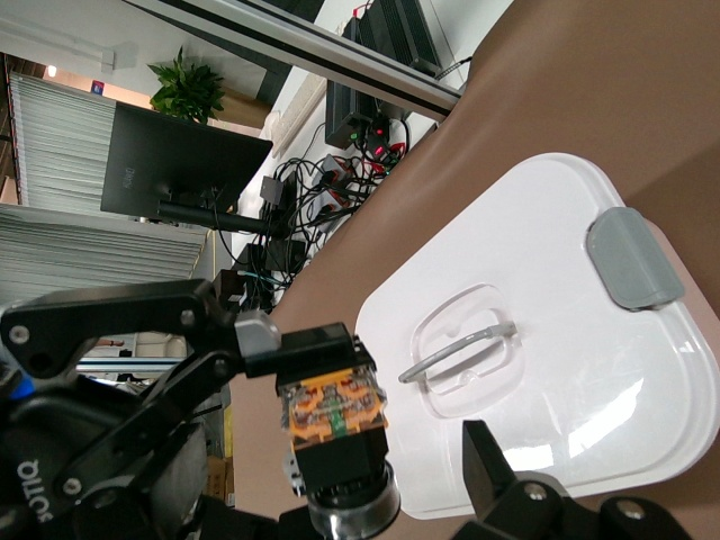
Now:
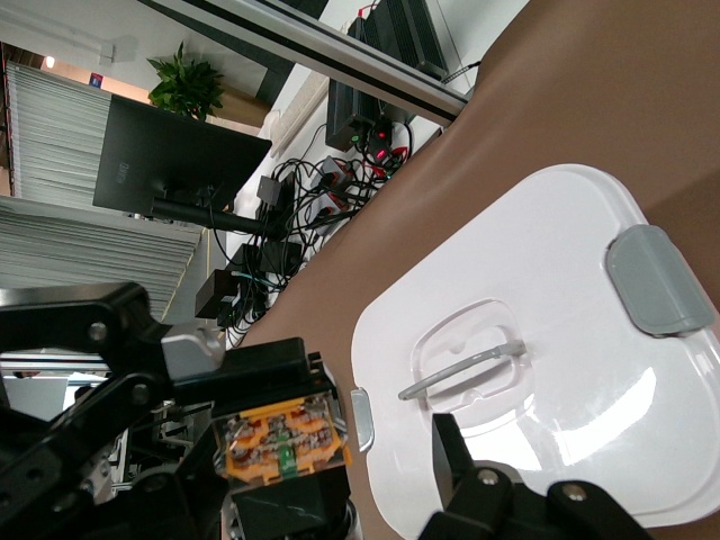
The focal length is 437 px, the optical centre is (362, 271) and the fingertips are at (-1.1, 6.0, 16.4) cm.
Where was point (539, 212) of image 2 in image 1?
[525, 199]
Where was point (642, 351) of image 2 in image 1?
[621, 325]
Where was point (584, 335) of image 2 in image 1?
[568, 313]
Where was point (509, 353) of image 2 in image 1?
[500, 334]
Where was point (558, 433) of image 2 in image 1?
[547, 406]
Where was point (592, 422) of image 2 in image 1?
[577, 393]
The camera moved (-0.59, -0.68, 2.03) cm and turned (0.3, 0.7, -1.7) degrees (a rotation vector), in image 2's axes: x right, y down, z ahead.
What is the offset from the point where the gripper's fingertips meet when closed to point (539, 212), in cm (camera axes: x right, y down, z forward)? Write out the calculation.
In image 1: (525, 199)
Lens distortion: small
Without the rotation = (525, 199) rotated by (-0.3, -0.7, 1.7) degrees = (521, 206)
Parallax in x = 521 - 539 = -18 px
Pixels from centre = 521 - 362 = 159 px
Depth = (focal length · move right - pixels from centre · move ahead) / parallax = (437 · (-0.59) - 159 · 2.03) / (-18) = (-257.83 - 322.77) / (-18) = -580.6 / (-18) = 32.3 cm
Right of the camera = (x - centre x) · depth / focal length = (539 - 362) · 32.3 / 437 = 13.1 cm
Down from the camera = (y - centre y) · depth / focal length = (212 - 271) · 32.3 / 437 = -4.4 cm
From the fingertips = (right, down, depth) - fingertips = (13.1, -4.4, 32.3) - (-1.1, 6.0, 16.4) = (14.2, -10.4, 15.9) cm
Would closing now pinch that exact spot? no
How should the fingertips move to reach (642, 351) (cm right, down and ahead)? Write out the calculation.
In image 1: (621, 325)
Lens distortion: small
Without the rotation = (621, 325) rotated by (-0.3, -0.7, 1.7) degrees = (612, 334)
Parallax in x = 612 - 642 = -30 px
Pixels from centre = 612 - 362 = 250 px
Depth = (focal length · move right - pixels from centre · move ahead) / parallax = (437 · (-0.59) - 250 · 2.03) / (-30) = (-257.83 - 507.5) / (-30) = -765.33 / (-30) = 25.5 cm
Right of the camera ≈ 16.6 cm
Down from the camera ≈ 4.7 cm
From the fingertips = (right, down, depth) - fingertips = (16.6, 4.7, 25.5) - (-1.1, 6.0, 16.4) = (17.7, -1.3, 9.1) cm
Would closing now pinch that exact spot? no
